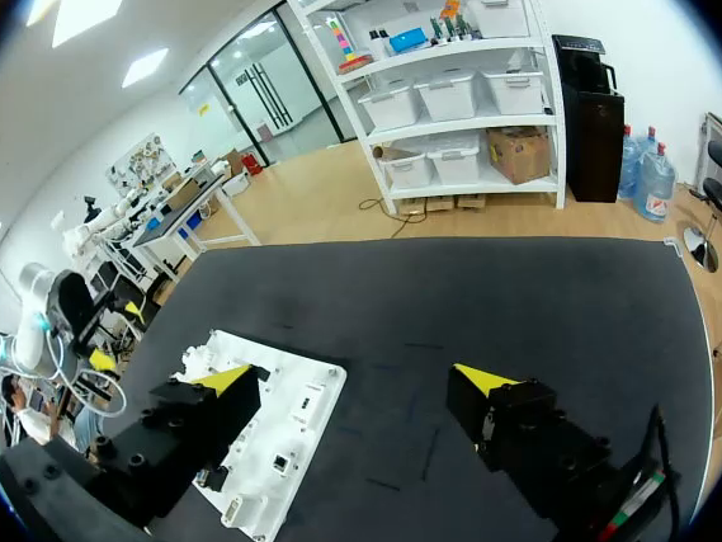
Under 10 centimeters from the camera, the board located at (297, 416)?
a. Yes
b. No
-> b
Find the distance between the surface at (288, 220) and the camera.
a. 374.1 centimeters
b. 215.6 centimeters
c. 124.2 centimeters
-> b
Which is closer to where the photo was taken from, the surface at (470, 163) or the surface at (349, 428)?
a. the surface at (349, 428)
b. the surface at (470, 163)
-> a
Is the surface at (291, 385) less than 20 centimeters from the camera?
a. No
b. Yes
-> a
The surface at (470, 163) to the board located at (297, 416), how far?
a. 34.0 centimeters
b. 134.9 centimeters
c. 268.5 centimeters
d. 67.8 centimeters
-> b
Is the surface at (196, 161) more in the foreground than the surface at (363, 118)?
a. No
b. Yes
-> a
